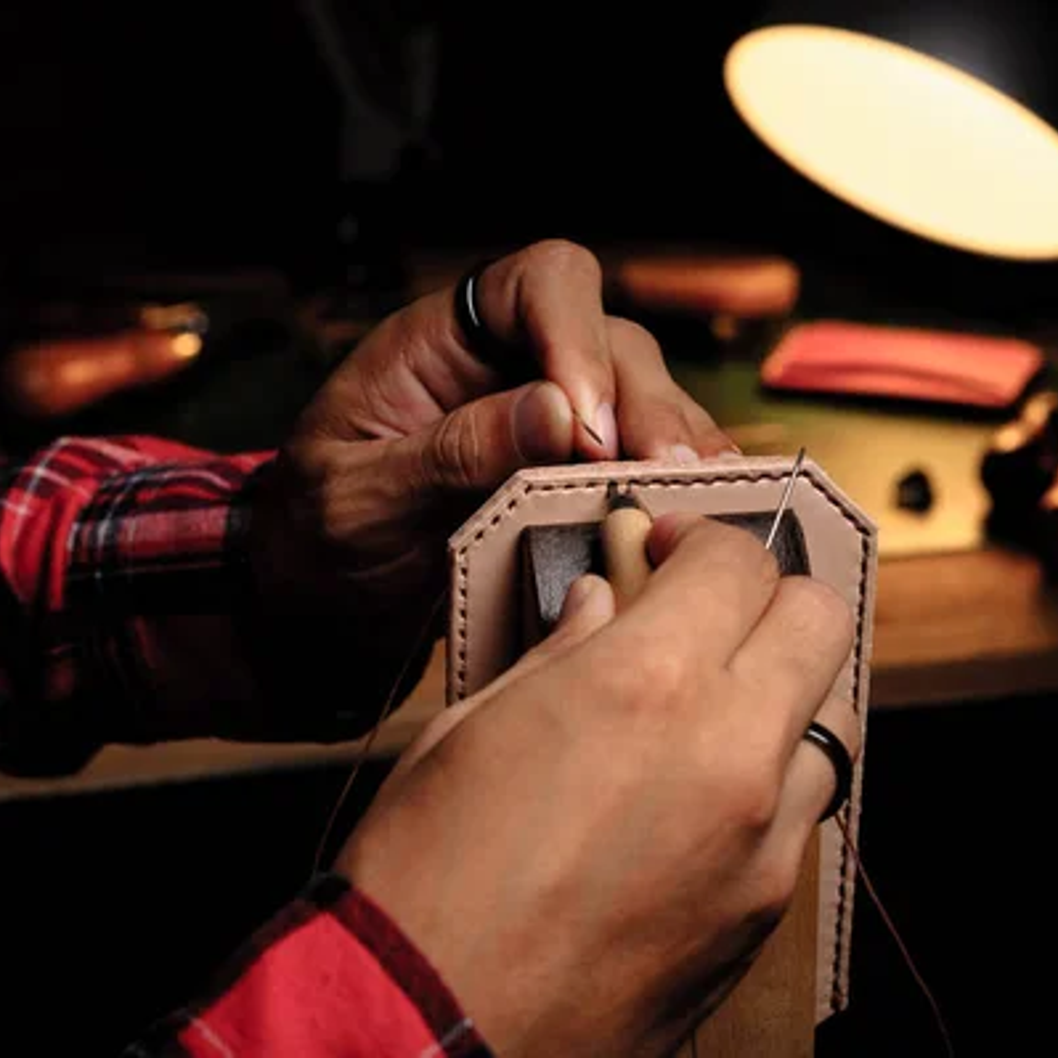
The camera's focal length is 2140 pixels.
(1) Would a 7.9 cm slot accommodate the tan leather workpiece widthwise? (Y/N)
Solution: N
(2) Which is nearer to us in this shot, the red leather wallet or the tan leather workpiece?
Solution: Closer: the tan leather workpiece
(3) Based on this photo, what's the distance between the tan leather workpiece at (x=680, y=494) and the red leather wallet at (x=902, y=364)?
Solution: Straight line: 43.2 cm.
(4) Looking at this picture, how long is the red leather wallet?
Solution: It's 11.5 cm long.
